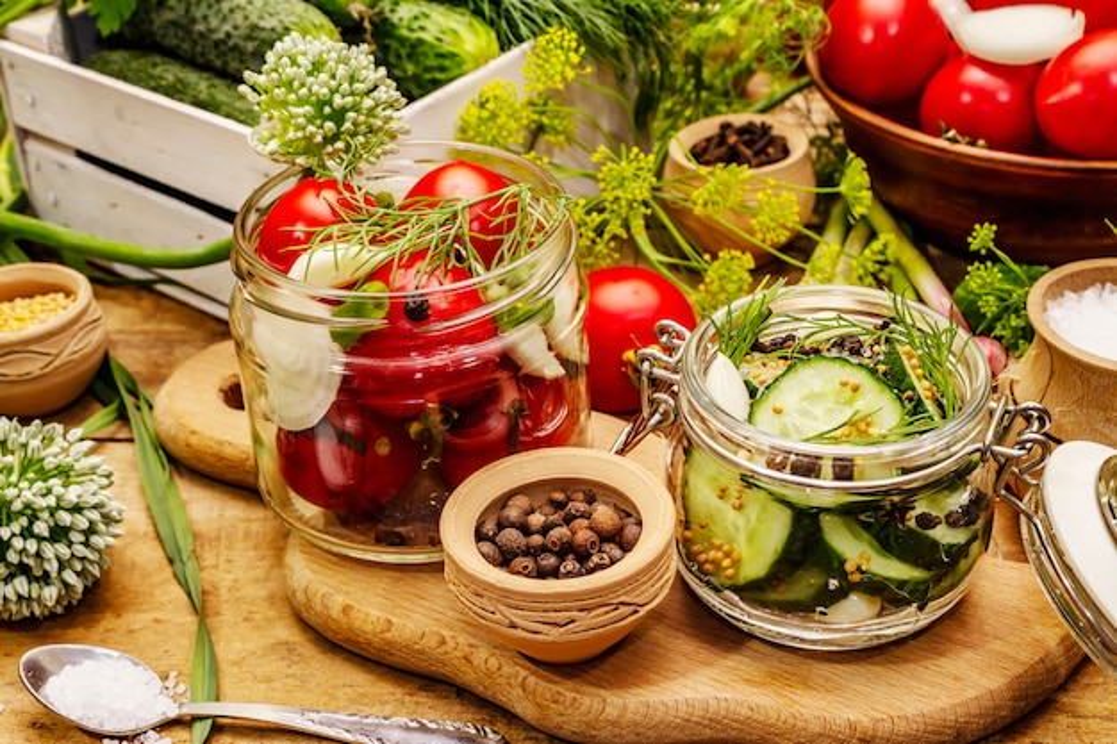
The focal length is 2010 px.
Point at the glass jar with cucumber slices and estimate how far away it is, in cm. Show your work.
Pixel: (830, 464)
Endpoints: (798, 286), (859, 646)
Apparent size = sqrt((859 - 798)**2 + (646 - 286)**2) = 365 px
Actual size ~ 10.1 cm
Depth = focal length * actual size / apparent size = 2010 * 10.1 / 365 = 55.6 cm
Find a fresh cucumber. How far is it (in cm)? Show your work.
Pixel: (175, 81)
Endpoints: (93, 54), (257, 115)
Apparent size = sqrt((257 - 93)**2 + (115 - 54)**2) = 175 px
Actual size ~ 6.5 cm
Depth = focal length * actual size / apparent size = 2010 * 6.5 / 175 = 74.7 cm
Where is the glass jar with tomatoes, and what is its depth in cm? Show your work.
Pixel: (405, 338)
Endpoints: (313, 541), (488, 148)
Apparent size = sqrt((488 - 313)**2 + (541 - 148)**2) = 430 px
Actual size ~ 12.5 cm
Depth = focal length * actual size / apparent size = 2010 * 12.5 / 430 = 58.4 cm
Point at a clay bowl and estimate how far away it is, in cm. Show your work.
Pixel: (561, 598)
Endpoints: (445, 571), (673, 541)
Apparent size = sqrt((673 - 445)**2 + (571 - 541)**2) = 230 px
Actual size ~ 6.2 cm
Depth = focal length * actual size / apparent size = 2010 * 6.2 / 230 = 54.2 cm
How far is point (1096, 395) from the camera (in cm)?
59.7
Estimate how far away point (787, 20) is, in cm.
76.4
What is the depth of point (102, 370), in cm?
71.8
